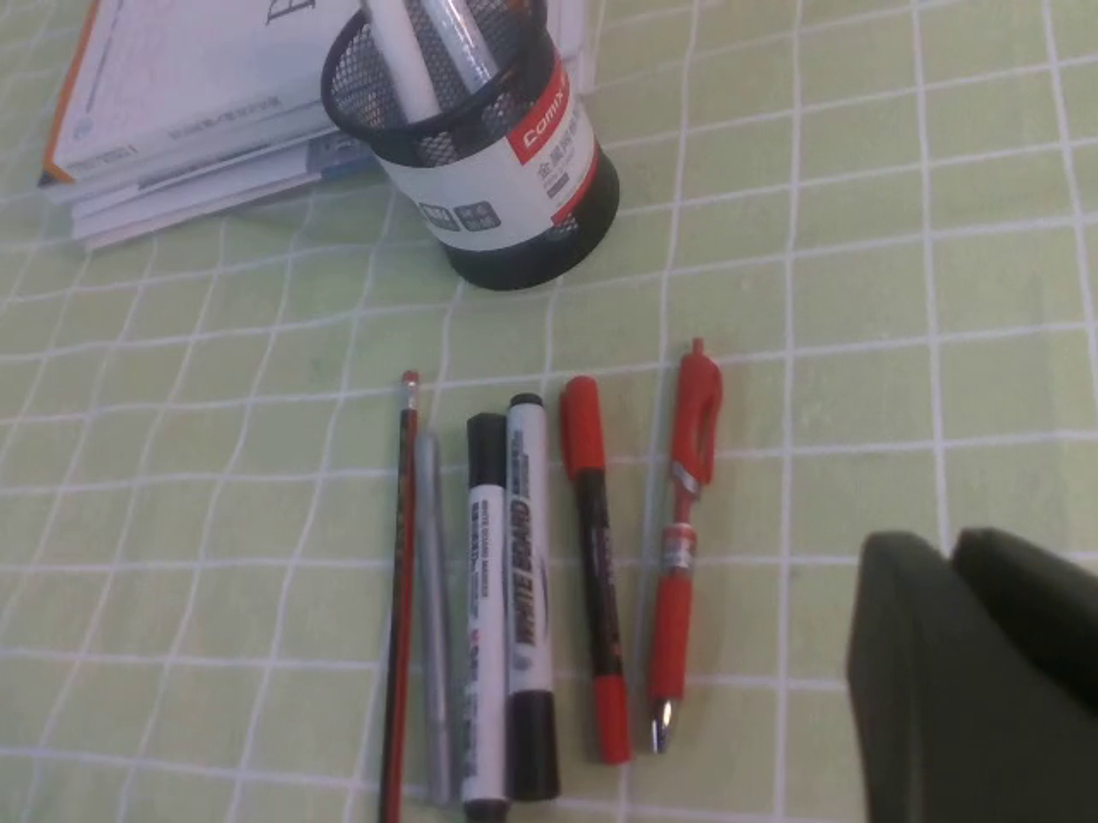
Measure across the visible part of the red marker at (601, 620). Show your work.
Real size: about 13.9 cm
Edges: (576, 379), (616, 763)
Apparent size = sqrt((616 - 576)^2 + (763 - 379)^2) = 386 px
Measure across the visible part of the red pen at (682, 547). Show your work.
Real size: about 13.9 cm
Edges: (660, 752), (703, 355)
Apparent size = sqrt((703 - 660)^2 + (752 - 355)^2) = 399 px
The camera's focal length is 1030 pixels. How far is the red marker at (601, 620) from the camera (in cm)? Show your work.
Depth = focal length * real size / apparent size = 1030 * 13.9 / 386 = 37.1 cm
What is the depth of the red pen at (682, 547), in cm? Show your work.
Depth = focal length * real size / apparent size = 1030 * 13.9 / 399 = 35.9 cm
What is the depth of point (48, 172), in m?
0.533
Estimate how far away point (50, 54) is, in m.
0.713
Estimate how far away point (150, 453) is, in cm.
47.6
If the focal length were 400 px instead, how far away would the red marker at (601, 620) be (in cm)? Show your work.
Depth = focal length * real size / apparent size = 400 * 13.9 / 386 = 14.4 cm
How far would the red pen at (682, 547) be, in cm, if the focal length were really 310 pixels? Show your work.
Depth = focal length * real size / apparent size = 310 * 13.9 / 399 = 10.8 cm
